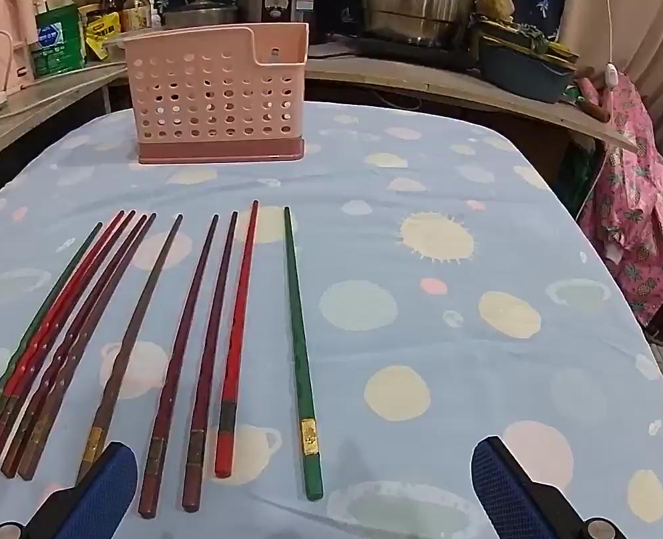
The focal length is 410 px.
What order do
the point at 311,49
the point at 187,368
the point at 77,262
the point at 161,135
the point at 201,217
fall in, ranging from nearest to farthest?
1. the point at 187,368
2. the point at 77,262
3. the point at 201,217
4. the point at 161,135
5. the point at 311,49

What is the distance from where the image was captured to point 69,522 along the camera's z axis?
60mm

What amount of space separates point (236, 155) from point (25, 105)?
0.415 m

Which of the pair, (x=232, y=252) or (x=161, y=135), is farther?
(x=161, y=135)

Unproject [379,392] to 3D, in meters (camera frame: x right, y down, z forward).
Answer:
(0.026, 0.064, 0.210)

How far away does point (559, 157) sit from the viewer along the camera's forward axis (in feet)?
2.817

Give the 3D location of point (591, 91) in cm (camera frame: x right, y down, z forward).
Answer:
(75.2, -54.5, 95.4)

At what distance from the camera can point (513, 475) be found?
82 millimetres

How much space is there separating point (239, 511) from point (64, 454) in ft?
0.320

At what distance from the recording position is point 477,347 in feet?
0.780

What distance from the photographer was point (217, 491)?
16.0cm

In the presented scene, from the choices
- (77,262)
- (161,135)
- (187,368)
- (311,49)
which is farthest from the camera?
(311,49)

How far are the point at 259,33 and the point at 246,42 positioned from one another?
60 mm

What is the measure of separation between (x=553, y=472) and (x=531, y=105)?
2.500ft

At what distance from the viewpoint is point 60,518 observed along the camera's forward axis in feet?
0.194

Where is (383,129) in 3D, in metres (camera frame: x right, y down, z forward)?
(0.071, -0.189, 0.533)

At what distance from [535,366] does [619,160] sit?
87.4 cm

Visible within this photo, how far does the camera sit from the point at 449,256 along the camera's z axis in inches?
12.19

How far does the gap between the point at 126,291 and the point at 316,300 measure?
129 mm

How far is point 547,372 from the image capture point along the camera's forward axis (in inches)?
8.92

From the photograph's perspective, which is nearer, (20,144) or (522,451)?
(522,451)

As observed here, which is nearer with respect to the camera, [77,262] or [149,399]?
[149,399]

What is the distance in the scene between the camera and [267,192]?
14.42 inches
